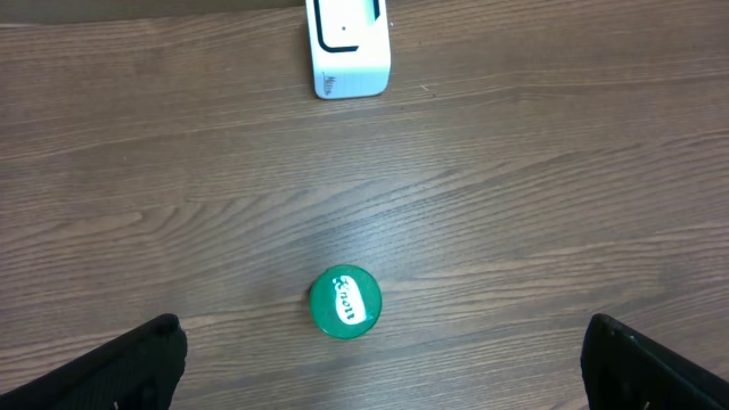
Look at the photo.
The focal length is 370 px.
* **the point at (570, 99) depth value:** 50.1 cm
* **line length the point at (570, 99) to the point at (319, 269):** 40.4 cm
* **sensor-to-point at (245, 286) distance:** 40.5 cm
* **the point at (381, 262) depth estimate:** 42.5 cm
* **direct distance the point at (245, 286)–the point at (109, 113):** 26.5 cm
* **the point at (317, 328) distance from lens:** 40.2 cm
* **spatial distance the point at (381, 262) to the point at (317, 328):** 10.1 cm
